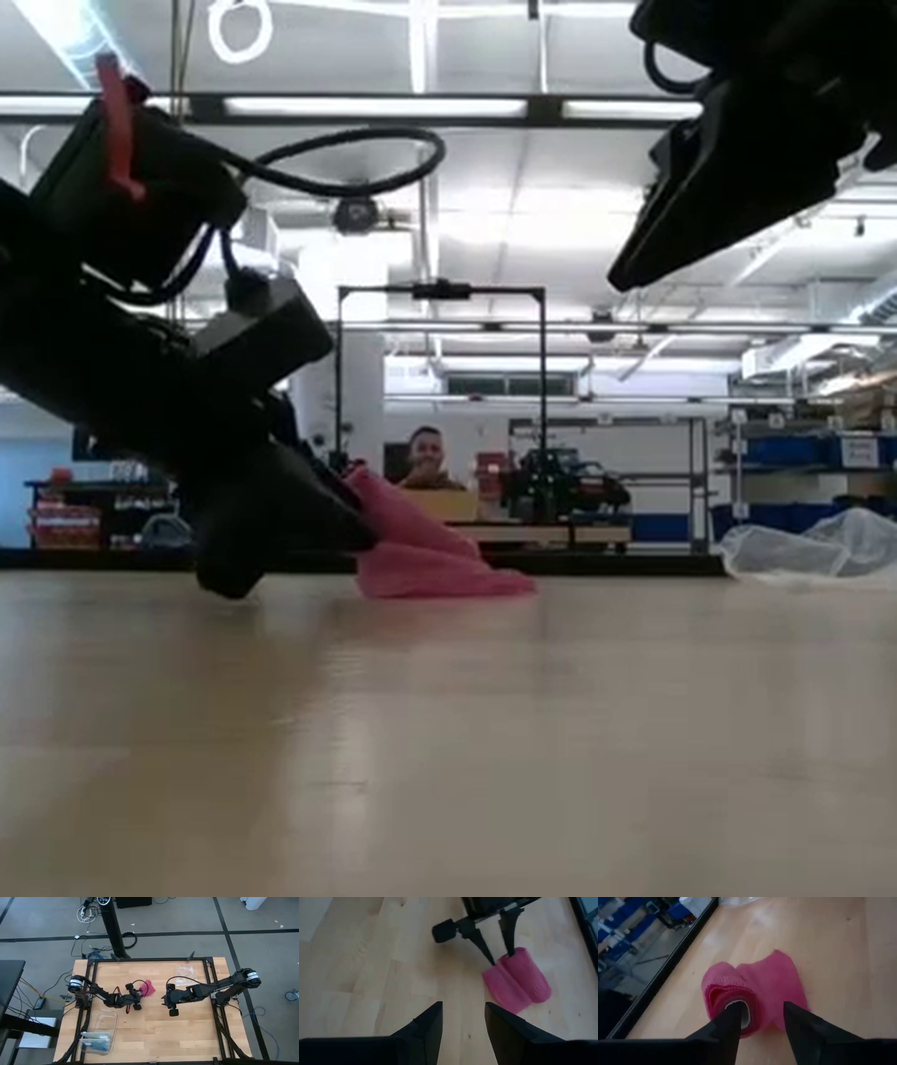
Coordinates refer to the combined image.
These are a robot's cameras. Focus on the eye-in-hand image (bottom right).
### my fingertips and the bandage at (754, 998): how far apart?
0.009 m

